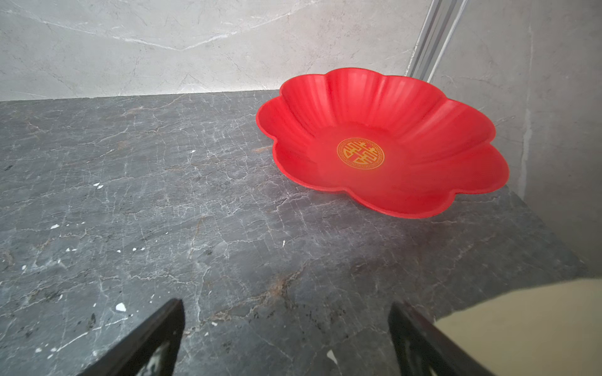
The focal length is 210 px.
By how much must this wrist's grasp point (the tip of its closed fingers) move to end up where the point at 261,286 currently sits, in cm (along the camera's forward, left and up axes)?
(7.9, 2.1, -2.5)

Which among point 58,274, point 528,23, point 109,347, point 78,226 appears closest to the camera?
point 109,347

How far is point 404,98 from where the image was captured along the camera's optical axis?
0.297 metres

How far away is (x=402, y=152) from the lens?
0.276 meters

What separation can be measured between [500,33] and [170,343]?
18.63 inches

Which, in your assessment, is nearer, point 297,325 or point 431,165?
point 297,325

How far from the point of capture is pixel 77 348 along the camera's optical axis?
148 millimetres

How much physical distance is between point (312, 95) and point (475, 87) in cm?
26.1

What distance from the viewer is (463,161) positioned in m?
0.217

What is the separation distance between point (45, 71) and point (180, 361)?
520mm

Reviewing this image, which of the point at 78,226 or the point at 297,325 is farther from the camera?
the point at 78,226

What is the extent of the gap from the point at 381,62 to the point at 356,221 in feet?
1.160

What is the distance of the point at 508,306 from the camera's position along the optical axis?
162 mm

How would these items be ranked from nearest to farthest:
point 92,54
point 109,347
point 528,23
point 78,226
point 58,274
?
point 109,347, point 58,274, point 78,226, point 528,23, point 92,54

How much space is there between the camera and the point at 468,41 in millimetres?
335

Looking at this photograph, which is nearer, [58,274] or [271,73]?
[58,274]

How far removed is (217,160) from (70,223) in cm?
15.6

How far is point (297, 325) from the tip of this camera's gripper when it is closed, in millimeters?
77

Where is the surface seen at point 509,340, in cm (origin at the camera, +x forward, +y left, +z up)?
(14.9, -15.7, -10.1)

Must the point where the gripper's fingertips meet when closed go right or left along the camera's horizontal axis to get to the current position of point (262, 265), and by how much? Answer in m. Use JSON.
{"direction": "left", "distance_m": 0.021}

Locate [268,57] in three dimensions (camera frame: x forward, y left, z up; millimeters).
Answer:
(389, 37, 227)

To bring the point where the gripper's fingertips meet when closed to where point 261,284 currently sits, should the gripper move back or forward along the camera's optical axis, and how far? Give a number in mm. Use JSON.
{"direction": "forward", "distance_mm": 80}

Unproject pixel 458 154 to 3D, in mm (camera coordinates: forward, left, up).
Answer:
(226, -184, 34)

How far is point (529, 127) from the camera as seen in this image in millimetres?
266

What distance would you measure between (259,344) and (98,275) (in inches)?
5.85

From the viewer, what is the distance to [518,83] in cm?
27.4

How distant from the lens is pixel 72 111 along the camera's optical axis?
0.350 m
